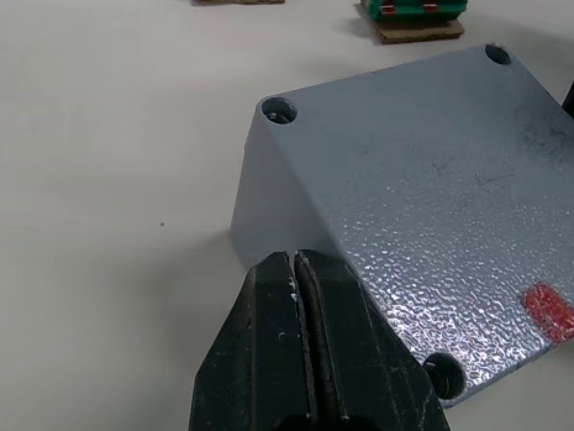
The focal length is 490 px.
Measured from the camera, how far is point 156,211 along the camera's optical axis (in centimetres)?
14.4

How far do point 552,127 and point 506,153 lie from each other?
1.8cm

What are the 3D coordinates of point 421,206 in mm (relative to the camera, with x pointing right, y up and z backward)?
(28, 2, -103)

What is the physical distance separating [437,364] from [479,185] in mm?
43

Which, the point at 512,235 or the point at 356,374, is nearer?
the point at 356,374

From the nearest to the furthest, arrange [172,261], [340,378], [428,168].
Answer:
[340,378], [428,168], [172,261]

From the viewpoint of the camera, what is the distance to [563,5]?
0.271m

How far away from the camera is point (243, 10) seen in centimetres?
20.7

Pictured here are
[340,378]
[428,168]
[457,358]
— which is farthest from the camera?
[428,168]

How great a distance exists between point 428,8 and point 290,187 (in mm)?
156

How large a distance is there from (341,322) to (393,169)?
0.045 meters

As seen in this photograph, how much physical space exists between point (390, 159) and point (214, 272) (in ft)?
0.198

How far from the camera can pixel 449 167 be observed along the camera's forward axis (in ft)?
0.363

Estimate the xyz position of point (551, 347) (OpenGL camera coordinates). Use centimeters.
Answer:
(4.9, -2.5, -9.4)

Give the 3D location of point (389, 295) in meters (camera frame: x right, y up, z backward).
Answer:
(0.019, -0.015, -0.090)

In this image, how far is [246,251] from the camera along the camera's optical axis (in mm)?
135

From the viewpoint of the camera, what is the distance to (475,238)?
0.335ft

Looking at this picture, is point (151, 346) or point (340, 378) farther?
point (151, 346)

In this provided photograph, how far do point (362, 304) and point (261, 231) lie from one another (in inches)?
1.89

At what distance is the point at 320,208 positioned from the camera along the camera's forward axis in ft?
0.317

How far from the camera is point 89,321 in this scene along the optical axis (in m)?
0.122

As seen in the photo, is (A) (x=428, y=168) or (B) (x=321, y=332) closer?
(B) (x=321, y=332)

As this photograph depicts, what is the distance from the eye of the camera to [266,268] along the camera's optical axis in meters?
0.089
